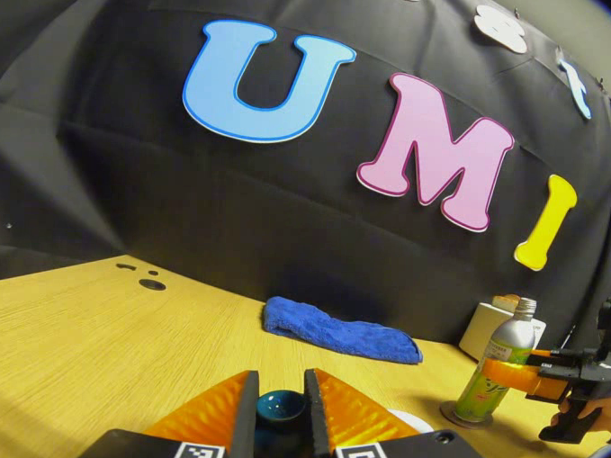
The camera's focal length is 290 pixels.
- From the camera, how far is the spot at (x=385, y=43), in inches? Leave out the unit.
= 23.6
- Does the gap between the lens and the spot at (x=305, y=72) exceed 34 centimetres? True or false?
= True
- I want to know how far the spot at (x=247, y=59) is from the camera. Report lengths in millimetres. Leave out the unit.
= 556
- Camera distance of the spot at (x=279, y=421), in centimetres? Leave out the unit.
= 9.3
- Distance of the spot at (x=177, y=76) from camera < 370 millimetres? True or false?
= False
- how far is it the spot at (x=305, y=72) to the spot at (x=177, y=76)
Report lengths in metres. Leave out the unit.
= 0.295
